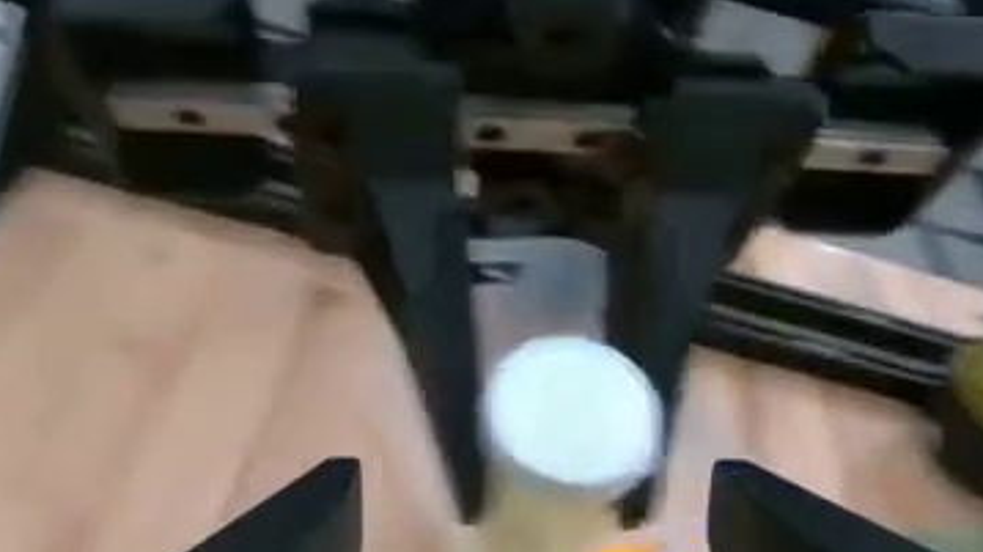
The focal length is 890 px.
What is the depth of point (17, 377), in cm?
44.8
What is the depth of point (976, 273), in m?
2.572
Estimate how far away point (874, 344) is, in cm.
63.3
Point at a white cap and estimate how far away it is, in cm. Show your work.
Position in the image: (569, 402)
Edges: (486, 385), (661, 443)
Span in the image = √((661 − 486)² + (443 − 385)²) = 184 px
Real span ≈ 2.8 cm
Distance = focal length × real span ÷ span in the image = 890 × 2.8 ÷ 184 = 13.5 cm
